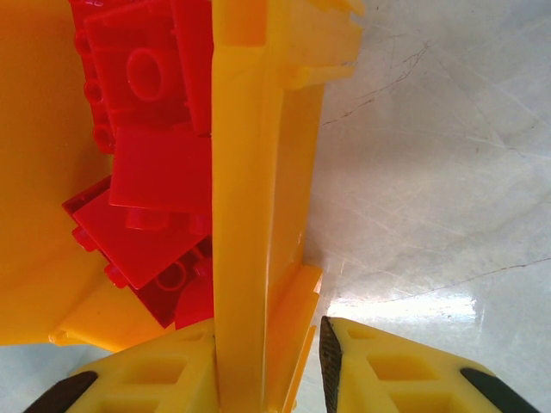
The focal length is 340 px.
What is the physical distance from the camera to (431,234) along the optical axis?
0.401 feet

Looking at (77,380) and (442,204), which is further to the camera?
(442,204)

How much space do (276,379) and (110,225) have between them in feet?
0.22

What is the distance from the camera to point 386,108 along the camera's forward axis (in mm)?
112

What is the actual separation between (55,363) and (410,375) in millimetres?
303

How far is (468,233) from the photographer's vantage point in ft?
0.39

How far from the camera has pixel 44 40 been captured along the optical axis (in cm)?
11.6

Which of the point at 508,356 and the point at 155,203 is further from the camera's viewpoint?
the point at 508,356

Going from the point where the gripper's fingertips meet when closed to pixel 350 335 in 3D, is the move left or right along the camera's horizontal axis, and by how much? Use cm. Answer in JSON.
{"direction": "right", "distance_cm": 1.7}

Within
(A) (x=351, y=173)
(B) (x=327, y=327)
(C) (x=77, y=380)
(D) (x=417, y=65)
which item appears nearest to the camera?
(C) (x=77, y=380)

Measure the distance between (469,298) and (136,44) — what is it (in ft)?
0.47

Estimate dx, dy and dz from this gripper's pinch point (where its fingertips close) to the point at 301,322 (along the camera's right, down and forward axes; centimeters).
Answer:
(0.8, -0.1, 0.9)

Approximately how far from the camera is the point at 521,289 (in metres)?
0.12

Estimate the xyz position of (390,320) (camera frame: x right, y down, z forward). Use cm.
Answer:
(5.0, 4.8, 14.2)

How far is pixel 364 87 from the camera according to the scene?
11.2 cm

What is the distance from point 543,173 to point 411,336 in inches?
3.12

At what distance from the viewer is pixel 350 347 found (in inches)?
2.80

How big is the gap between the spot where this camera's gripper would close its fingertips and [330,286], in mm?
59

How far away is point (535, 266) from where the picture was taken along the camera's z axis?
0.11m

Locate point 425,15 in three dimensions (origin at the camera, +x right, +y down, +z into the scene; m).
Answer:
(0.046, -0.057, 0.099)

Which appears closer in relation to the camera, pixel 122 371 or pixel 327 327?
pixel 122 371

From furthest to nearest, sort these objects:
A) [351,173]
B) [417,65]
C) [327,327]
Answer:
[351,173], [417,65], [327,327]

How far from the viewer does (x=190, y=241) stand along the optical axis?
0.349 feet

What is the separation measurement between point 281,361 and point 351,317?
73mm

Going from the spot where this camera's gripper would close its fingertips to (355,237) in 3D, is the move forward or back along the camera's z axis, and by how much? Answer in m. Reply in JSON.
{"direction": "forward", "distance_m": 0.041}

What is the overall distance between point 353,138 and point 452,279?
6.5 cm

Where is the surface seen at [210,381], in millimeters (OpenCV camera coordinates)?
(-12, 34, 65)
